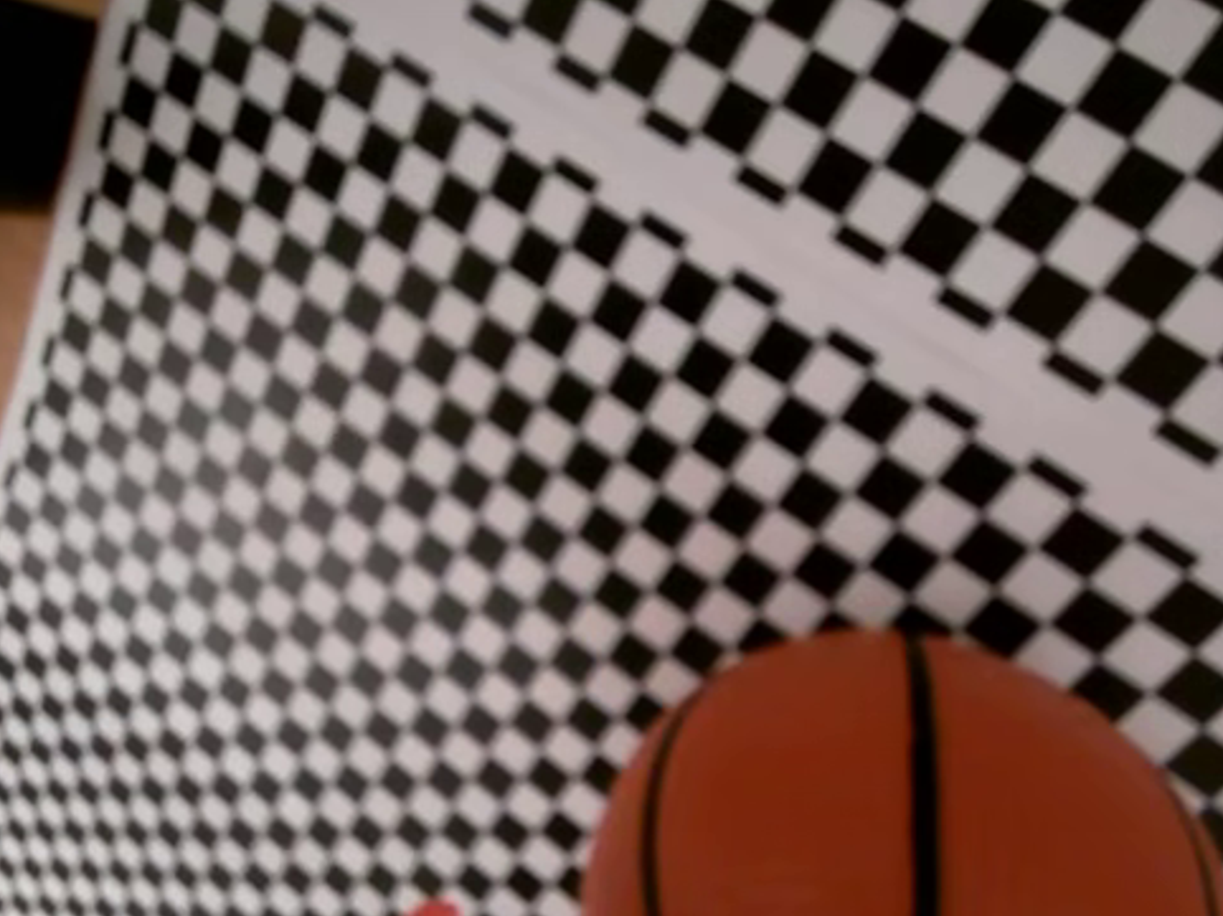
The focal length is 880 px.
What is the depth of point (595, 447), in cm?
11.7
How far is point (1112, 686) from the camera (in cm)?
10.2
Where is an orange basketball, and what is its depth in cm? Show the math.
Location: (889, 871)
Edge pixels: (592, 863), (1216, 863)
Size in the image = 1216 - 592 = 624 px
Actual size ≈ 5.1 cm
Depth = focal length · actual size / size in the image = 880 · 5.1 / 624 = 7.2 cm
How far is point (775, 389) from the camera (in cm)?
10.7
